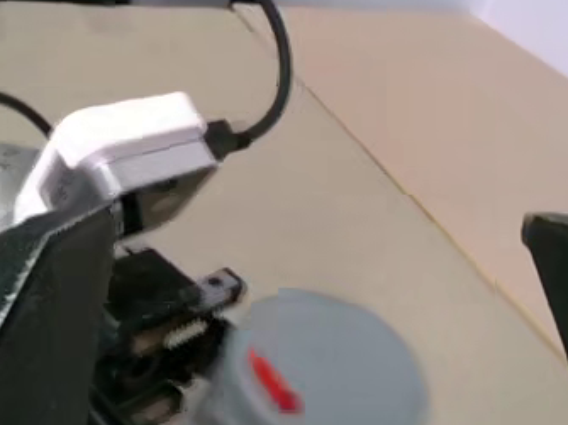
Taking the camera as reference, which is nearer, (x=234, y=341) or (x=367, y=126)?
(x=234, y=341)

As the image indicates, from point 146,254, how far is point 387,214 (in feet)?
0.89

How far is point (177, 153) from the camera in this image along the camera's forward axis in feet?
0.66

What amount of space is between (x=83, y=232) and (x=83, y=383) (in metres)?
0.02

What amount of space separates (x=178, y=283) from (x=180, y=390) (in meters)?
0.04

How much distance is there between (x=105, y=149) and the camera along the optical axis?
0.18m

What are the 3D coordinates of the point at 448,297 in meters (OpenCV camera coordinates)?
(0.106, 0.054, 0.439)

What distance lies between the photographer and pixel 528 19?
2.905ft

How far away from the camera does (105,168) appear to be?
7.33 inches

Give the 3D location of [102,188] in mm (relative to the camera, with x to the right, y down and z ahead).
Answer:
(-51, -7, 187)

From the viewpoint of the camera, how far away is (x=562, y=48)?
84.9 cm

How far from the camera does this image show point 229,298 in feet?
0.85

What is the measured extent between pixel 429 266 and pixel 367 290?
0.06 m

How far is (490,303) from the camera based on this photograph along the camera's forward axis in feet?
1.46

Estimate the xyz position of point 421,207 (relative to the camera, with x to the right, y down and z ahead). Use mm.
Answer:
(106, -5, 522)

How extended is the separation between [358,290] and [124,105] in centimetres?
25.9

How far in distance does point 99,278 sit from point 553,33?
885 mm

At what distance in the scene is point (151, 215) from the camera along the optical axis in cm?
21.5

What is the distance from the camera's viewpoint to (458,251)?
1.586 ft
